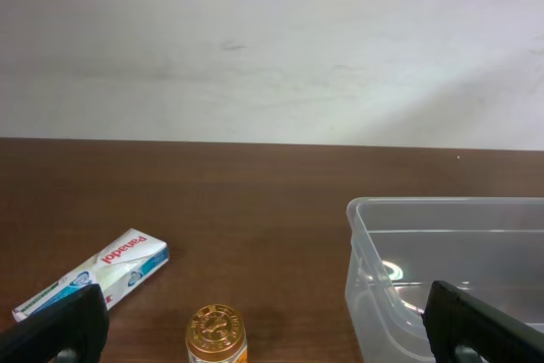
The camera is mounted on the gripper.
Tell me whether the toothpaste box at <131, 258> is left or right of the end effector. left
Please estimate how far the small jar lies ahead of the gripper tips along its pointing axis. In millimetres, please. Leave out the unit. 81
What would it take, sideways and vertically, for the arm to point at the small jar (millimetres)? left: 36, down: 116
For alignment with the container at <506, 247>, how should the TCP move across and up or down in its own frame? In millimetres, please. right: 227, down: 121
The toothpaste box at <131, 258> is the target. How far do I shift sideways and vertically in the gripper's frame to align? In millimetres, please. left: 131, down: 128
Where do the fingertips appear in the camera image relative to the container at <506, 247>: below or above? below
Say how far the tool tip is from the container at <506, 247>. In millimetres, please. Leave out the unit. 317
